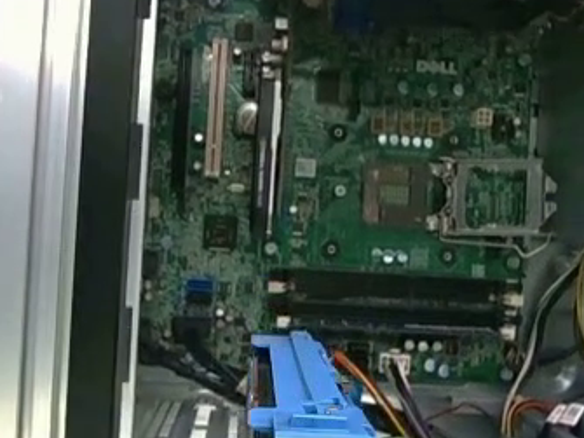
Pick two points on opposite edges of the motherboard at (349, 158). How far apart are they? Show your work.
Real span: about 20.2 cm
Edge pixels: (332, 346), (361, 33)
Span in the image = sqrt((361 - 332)^2 + (346 - 33)^2) = 314 px
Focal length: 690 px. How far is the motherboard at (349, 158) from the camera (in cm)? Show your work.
Distance from the camera = focal length * real span / span in the image = 690 * 20.2 / 314 = 44.4 cm
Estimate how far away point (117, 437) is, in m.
0.290
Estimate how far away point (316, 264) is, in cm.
44.6
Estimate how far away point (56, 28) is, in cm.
46.7
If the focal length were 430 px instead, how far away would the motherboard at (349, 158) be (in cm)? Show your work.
Distance from the camera = focal length * real span / span in the image = 430 * 20.2 / 314 = 27.7 cm
